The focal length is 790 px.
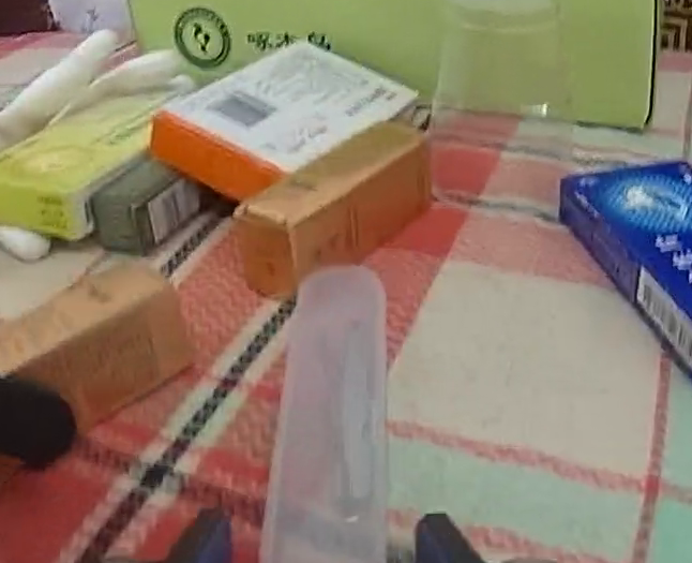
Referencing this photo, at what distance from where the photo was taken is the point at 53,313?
213 millimetres

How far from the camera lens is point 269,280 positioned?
10.42 inches

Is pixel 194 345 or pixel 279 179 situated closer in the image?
pixel 194 345

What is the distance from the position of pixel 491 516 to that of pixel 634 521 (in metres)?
0.036

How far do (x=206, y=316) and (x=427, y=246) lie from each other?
0.275 ft

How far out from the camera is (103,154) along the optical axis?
31.6 cm

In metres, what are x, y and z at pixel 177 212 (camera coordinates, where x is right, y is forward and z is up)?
(-0.066, 0.307, 0.027)

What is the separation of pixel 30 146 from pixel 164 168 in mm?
75

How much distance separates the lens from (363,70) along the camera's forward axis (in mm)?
368

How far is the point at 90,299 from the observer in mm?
217

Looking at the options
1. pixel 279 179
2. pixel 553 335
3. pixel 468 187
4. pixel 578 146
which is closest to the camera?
pixel 553 335

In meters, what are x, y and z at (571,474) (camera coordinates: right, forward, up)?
(0.058, 0.193, -0.048)

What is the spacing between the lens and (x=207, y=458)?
206 mm

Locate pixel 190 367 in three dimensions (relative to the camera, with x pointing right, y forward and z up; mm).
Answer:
(-47, 238, -26)

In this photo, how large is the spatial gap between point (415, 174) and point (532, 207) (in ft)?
0.161

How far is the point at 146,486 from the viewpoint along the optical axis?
19.8 cm

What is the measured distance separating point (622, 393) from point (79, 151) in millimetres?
233

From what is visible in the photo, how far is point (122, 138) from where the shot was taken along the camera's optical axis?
329 mm

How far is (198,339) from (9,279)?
10.0 cm

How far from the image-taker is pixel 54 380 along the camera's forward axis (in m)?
0.204

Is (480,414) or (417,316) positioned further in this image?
(417,316)

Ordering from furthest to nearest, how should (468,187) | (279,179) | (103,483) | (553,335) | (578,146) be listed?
1. (578,146)
2. (468,187)
3. (279,179)
4. (553,335)
5. (103,483)

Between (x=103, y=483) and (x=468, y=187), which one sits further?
(x=468, y=187)
